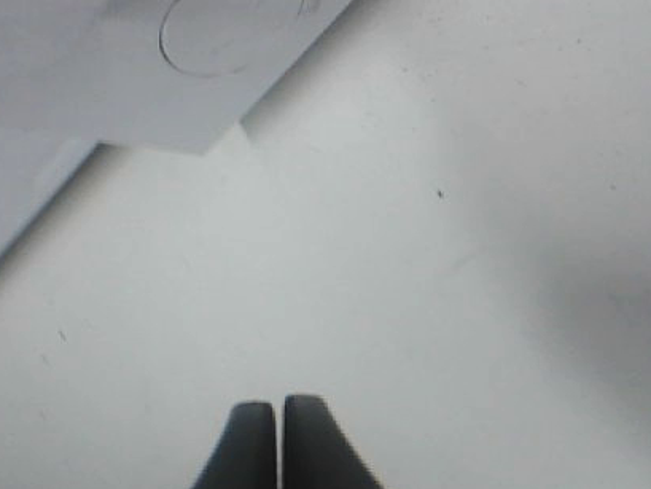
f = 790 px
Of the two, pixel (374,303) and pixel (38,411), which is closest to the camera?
pixel (374,303)
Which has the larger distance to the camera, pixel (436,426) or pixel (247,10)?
pixel (436,426)
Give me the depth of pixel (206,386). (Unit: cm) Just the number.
23
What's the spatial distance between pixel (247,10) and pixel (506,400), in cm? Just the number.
10
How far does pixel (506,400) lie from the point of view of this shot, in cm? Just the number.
18
